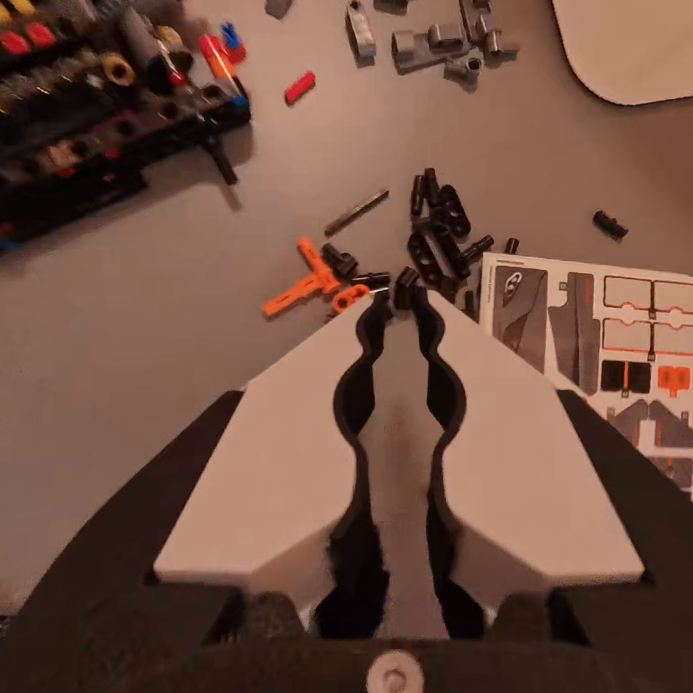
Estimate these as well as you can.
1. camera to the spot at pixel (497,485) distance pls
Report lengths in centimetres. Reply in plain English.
The spot at pixel (497,485) lies at roughly 7 cm from the camera.
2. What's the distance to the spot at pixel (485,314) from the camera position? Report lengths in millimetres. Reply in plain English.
From the lens, the spot at pixel (485,314) is about 201 mm away.
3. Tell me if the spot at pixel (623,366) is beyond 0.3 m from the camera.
No
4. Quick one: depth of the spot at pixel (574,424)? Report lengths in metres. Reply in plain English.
The range from the camera to the spot at pixel (574,424) is 0.08 m.
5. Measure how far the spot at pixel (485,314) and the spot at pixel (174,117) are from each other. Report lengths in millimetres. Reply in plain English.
Between the spot at pixel (485,314) and the spot at pixel (174,117), the distance is 138 mm.
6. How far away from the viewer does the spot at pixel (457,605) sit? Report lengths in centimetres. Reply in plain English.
The range from the camera to the spot at pixel (457,605) is 20 cm.
